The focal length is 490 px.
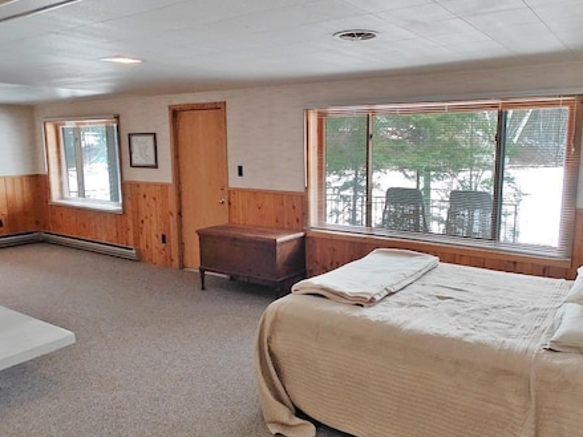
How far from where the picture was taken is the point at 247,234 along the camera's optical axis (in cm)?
468

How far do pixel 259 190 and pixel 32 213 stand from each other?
4499 millimetres

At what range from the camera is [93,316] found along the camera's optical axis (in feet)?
14.1

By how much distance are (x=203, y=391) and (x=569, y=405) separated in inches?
78.3

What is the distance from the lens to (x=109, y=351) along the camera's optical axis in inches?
140

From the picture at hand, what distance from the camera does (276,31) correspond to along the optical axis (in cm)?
244

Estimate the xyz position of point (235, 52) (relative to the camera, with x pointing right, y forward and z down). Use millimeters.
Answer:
(-336, 3016, -1015)

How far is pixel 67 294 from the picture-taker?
498cm

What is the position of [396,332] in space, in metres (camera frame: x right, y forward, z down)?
(0.49, 2.23, 0.53)

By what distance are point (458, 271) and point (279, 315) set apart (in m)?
1.30

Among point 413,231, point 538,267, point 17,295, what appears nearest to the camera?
point 538,267

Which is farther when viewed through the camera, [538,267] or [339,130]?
[339,130]

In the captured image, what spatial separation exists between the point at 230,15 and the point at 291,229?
2.91m

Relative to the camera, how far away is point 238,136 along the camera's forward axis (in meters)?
5.15

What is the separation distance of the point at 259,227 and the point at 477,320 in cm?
301

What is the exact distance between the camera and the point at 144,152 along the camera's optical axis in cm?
604

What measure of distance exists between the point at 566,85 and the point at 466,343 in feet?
7.20

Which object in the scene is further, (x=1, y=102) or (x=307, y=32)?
(x=1, y=102)

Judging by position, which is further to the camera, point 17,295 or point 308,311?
point 17,295

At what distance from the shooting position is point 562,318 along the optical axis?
7.23 ft

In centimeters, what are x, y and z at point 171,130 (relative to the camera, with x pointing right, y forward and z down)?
(-136, 569, -100)

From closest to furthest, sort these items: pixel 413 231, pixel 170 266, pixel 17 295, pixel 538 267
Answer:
pixel 538 267
pixel 413 231
pixel 17 295
pixel 170 266

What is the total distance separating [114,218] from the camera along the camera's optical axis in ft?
21.5
